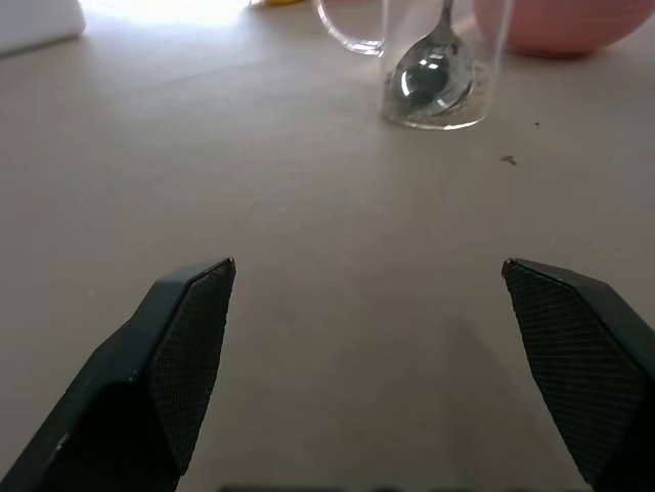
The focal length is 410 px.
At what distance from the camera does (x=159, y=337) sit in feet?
0.206

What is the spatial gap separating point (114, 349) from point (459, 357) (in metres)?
0.072

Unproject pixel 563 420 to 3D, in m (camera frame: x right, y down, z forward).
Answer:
(0.043, 0.034, 0.077)

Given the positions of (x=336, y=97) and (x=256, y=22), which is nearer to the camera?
(x=336, y=97)

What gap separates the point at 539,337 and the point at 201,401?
7.0cm

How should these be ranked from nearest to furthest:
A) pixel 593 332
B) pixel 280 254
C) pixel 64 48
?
pixel 593 332 < pixel 280 254 < pixel 64 48

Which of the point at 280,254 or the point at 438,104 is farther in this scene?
the point at 438,104

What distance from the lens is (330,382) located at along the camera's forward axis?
0.094 meters

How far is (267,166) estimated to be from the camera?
184mm

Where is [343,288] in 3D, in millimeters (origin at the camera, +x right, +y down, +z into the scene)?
(2, 14, 124)

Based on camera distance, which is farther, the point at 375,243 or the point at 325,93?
the point at 325,93

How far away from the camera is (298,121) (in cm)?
21.8

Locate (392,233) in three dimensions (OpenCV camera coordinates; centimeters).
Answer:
(2.0, -0.4, 14.6)

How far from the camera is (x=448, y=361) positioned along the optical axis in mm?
96

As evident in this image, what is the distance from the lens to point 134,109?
233 mm

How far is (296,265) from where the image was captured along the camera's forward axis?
5.26 inches

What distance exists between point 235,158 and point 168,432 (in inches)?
5.75

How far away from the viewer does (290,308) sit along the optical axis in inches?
4.60

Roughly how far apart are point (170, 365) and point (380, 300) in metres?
0.067

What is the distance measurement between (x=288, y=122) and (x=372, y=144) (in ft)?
0.161

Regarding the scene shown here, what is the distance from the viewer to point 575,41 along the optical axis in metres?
0.251

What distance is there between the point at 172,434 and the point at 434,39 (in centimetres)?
20.2

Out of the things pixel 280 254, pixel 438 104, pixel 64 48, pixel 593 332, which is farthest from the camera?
pixel 64 48
